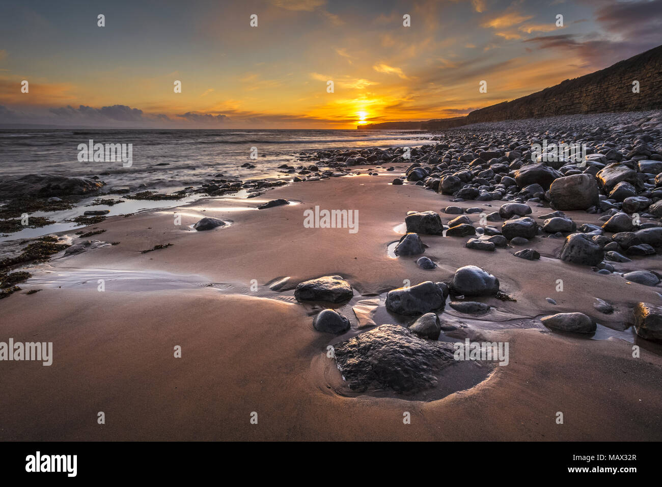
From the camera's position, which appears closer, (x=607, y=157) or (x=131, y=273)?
(x=131, y=273)

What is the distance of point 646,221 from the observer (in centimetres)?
387

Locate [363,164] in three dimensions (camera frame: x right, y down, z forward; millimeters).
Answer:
(1616, -3870, 14750)

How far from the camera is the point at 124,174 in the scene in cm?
1103

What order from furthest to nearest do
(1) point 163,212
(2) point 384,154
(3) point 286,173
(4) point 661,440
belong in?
1. (2) point 384,154
2. (3) point 286,173
3. (1) point 163,212
4. (4) point 661,440

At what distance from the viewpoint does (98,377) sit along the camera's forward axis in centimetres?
167

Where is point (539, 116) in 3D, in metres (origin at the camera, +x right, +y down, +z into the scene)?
(27.34, -16.63, 39.41)

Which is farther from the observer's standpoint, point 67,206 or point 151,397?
point 67,206

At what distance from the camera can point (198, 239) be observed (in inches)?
164

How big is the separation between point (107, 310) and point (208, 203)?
4671mm

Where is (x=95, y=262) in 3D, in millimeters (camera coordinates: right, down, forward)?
(-2727, 215, 3473)

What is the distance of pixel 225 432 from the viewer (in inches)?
52.6

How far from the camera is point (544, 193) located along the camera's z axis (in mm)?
5688

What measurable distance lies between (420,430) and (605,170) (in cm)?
683

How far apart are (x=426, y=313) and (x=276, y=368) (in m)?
1.15

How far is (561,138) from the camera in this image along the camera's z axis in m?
14.2

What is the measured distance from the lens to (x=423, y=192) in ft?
23.8

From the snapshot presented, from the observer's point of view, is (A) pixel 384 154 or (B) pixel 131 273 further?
(A) pixel 384 154

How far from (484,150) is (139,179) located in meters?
12.9

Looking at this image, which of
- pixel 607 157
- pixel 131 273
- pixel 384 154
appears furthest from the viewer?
pixel 384 154

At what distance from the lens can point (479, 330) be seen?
2.06 metres

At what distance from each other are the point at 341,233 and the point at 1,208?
24.0ft

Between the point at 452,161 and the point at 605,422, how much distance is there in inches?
433
